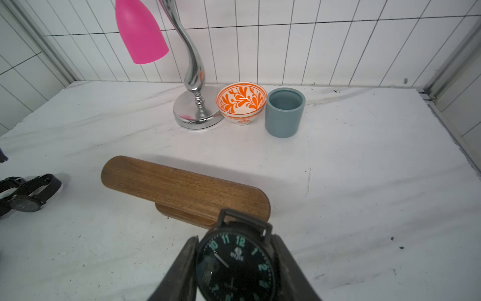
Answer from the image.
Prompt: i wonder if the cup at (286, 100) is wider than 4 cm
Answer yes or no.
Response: yes

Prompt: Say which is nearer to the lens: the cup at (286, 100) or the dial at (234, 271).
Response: the dial

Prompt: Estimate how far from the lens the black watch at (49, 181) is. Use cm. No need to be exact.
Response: ~34 cm

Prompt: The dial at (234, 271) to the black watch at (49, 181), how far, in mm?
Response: ~461 mm

